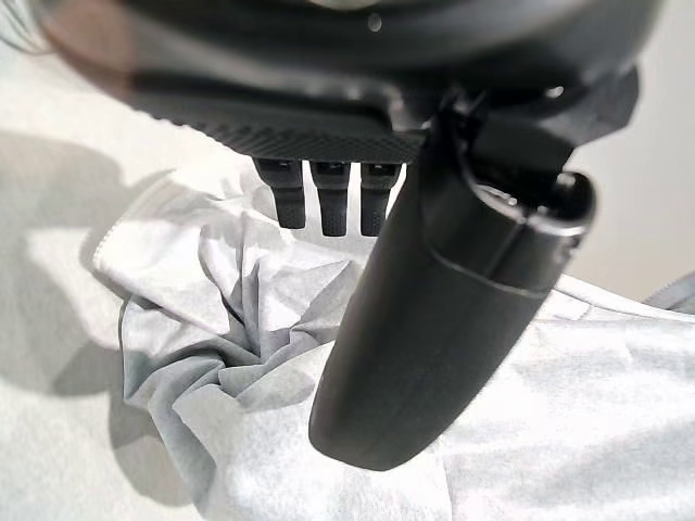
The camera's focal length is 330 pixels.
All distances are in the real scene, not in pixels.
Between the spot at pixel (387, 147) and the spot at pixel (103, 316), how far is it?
213mm or so.

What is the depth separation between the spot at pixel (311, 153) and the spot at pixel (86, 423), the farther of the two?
By about 110mm.

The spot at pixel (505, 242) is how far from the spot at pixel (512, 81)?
Roughly 23mm in a straight line.

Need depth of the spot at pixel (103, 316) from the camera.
197mm or so.

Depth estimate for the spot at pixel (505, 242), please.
51mm.

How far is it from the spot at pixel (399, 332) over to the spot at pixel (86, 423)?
Straight line: 211mm.

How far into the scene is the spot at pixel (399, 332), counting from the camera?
Roughly 66mm.

